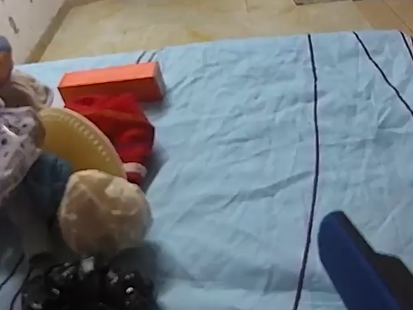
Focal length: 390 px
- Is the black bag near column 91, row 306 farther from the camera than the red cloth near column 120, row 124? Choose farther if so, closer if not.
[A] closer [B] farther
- [A] closer
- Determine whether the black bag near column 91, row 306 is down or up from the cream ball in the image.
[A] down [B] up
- [A] down
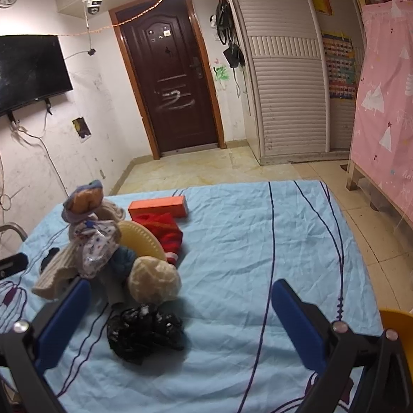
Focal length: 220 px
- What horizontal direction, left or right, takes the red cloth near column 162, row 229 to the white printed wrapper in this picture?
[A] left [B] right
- [A] left
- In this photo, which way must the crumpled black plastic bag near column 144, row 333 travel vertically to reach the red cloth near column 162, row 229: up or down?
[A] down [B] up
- [B] up
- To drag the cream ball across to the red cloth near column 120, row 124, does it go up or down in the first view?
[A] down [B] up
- [B] up
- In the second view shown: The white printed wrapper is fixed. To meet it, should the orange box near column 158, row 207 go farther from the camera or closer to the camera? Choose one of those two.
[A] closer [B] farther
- [A] closer
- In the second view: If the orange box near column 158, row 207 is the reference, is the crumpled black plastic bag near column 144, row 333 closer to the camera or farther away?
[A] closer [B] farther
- [A] closer
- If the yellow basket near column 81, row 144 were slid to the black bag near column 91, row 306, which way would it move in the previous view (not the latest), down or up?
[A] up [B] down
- [B] down
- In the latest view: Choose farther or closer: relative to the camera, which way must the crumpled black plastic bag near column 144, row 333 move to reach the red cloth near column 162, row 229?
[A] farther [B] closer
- [A] farther
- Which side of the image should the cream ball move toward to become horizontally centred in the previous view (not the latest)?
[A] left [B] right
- [B] right
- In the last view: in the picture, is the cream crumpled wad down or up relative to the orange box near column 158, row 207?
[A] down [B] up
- [A] down
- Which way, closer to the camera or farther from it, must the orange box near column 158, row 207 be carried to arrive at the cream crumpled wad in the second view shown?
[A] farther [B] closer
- [B] closer
